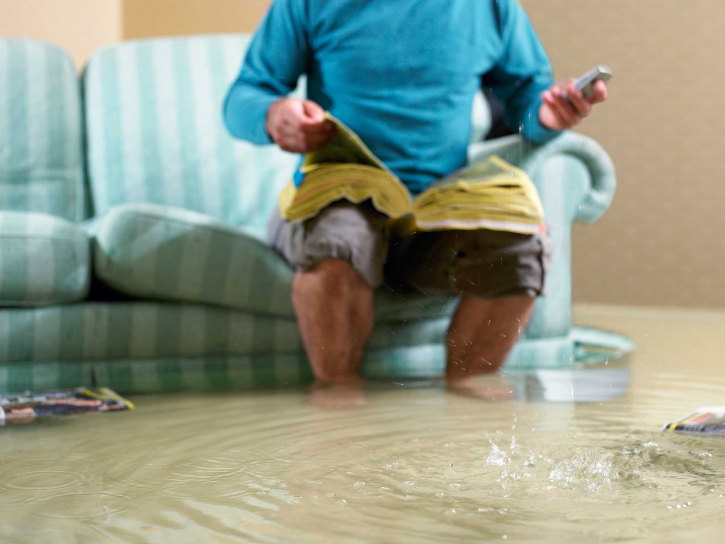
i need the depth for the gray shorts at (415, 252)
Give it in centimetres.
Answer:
The gray shorts at (415, 252) sits about 202.1 centimetres away.
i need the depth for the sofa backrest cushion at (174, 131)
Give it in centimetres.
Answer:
The sofa backrest cushion at (174, 131) sits about 260.2 centimetres away.
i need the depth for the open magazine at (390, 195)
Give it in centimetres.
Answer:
The open magazine at (390, 195) sits about 199.4 centimetres away.
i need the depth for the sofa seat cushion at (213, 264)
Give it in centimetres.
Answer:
The sofa seat cushion at (213, 264) sits about 208.3 centimetres away.
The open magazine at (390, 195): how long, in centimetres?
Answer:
40.8 centimetres.
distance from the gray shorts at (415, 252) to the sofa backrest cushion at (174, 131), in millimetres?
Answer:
Around 803 millimetres.
